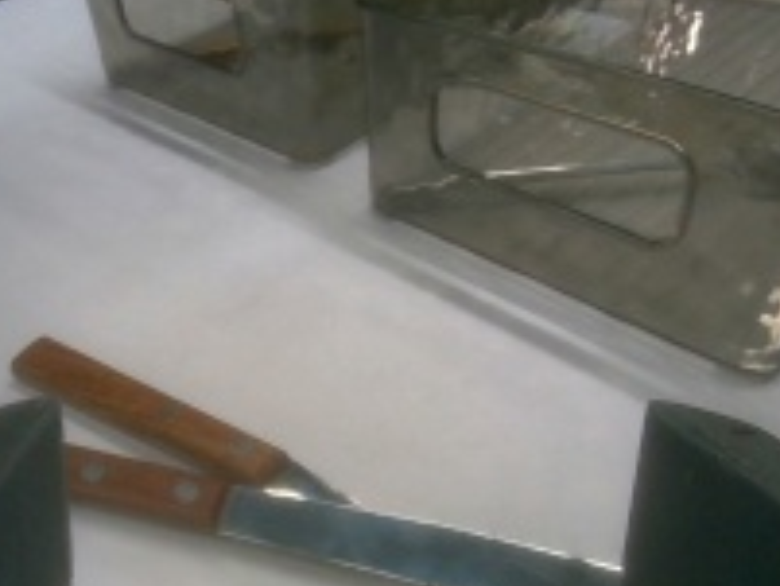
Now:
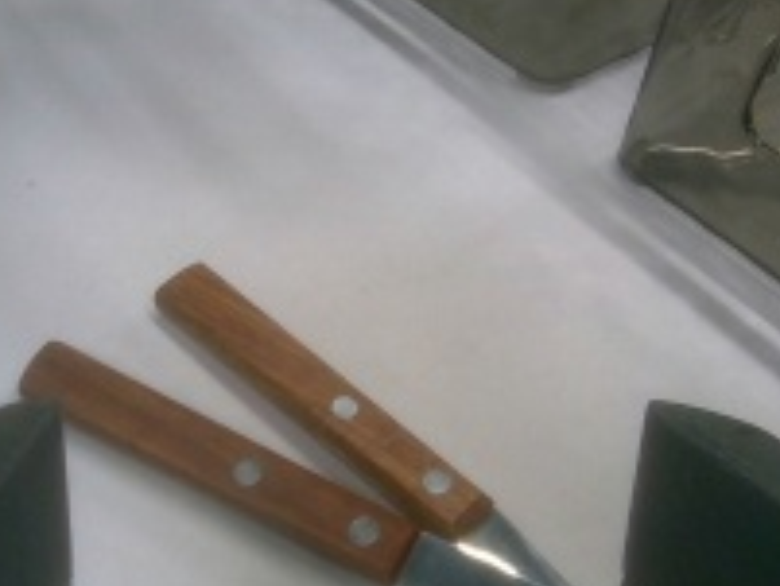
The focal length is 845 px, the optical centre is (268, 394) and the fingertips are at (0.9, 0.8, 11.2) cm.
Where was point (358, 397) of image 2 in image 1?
[177, 403]
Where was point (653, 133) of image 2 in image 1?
[394, 181]
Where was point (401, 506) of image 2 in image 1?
[214, 471]
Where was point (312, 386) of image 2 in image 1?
[139, 402]
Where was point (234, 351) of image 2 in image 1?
[76, 392]
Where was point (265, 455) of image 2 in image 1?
[104, 457]
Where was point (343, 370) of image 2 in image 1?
[165, 389]
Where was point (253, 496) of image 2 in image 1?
[98, 488]
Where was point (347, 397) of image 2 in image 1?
[167, 405]
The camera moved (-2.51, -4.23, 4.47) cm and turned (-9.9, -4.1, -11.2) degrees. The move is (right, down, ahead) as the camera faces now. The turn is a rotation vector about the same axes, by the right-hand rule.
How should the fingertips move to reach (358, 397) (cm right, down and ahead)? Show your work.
Same point in image 1: (177, 403)
Lens distortion: small
Without the rotation = (177, 403) rotated by (9.9, 4.1, 11.2) degrees = (251, 245)
Shift in y = 245 − 397 = -152 px
Pixels from centre = 245 − 394 = -149 px
Depth = (focal length × move down − pixels from centre × move ahead) ÷ shift = (845 × (-4.23) − (-149) × 4.47) ÷ (-152) = (-3574.35 − (-666.03)) ÷ (-152) = -2908.32 ÷ (-152) = 19.1 cm
Right of the camera = (x − centre x) × depth ÷ focal length = (358 − 268) × 19.1 ÷ 845 = 2.0 cm
Down from the camera = (y − centre y) × depth ÷ focal length = (397 − 394) × 19.1 ÷ 845 = 0.1 cm
From the fingertips = (right, down, depth) − fingertips = (2.0, 0.1, 19.1) − (0.9, 0.8, 11.2) = (1.1, -0.7, 7.9) cm
Between the fingers? no
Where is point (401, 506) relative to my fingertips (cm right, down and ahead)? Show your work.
Same point in image 1: (214, 471)
Lens distortion: small
Without the rotation = (214, 471) rotated by (9.9, 4.1, 11.2) degrees = (275, 319)
Shift in y = 319 − 506 = -187 px
Pixels from centre = 319 − 394 = -75 px
Depth = (focal length × move down − pixels from centre × move ahead) ÷ shift = (845 × (-4.23) − (-75) × 4.47) ÷ (-187) = (-3574.35 − (-335.25)) ÷ (-187) = -3239.1 ÷ (-187) = 17.3 cm
Right of the camera = (x − centre x) × depth ÷ focal length = (401 − 268) × 17.3 ÷ 845 = 2.7 cm
Down from the camera = (y − centre y) × depth ÷ focal length = (506 − 394) × 17.3 ÷ 845 = 2.3 cm
From the fingertips = (right, down, depth) − fingertips = (2.7, 2.3, 17.3) − (0.9, 0.8, 11.2) = (1.8, 1.5, 6.1) cm
Between the fingers? no
